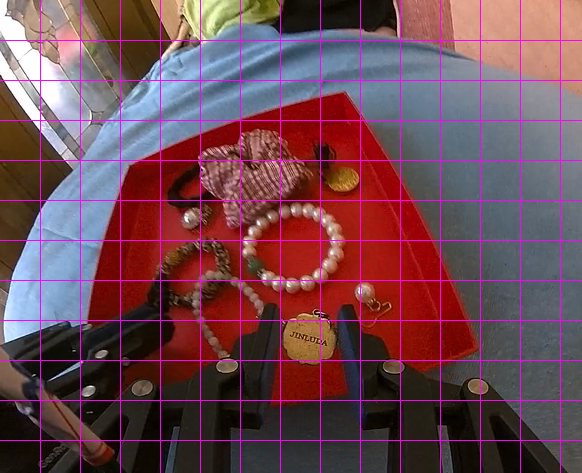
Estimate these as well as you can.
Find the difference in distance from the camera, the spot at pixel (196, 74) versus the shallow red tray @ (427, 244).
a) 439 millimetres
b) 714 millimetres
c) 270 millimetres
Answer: c
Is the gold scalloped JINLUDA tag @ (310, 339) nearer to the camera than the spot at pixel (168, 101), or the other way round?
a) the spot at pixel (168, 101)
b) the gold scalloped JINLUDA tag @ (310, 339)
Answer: b
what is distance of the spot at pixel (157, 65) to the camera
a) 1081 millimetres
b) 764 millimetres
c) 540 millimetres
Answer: c
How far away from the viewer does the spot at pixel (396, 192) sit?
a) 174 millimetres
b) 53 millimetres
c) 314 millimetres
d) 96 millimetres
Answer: a
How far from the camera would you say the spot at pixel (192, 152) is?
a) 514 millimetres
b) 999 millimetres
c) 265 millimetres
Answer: c
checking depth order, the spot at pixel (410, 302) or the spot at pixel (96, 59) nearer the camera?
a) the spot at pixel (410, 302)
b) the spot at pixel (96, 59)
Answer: a
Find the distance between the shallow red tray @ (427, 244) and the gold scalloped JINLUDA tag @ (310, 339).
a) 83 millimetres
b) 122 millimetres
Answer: a
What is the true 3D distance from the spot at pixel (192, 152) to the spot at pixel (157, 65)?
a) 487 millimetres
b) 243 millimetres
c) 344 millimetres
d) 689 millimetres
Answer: a
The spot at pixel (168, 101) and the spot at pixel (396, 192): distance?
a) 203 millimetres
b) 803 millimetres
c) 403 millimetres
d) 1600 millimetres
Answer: c
